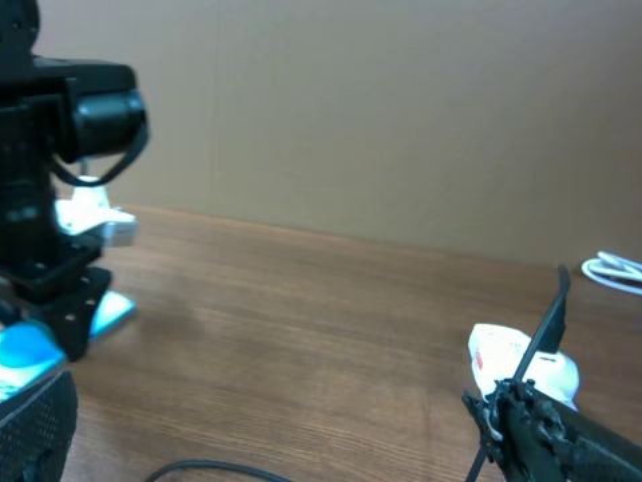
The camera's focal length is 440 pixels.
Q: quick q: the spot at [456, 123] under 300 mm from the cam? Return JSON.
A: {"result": false}
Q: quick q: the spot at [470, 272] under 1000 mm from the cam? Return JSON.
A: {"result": true}
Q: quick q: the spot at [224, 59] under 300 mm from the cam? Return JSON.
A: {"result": false}
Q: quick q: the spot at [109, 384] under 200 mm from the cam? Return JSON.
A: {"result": false}
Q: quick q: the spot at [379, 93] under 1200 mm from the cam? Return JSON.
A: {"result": true}
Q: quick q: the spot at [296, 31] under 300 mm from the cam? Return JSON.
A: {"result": false}
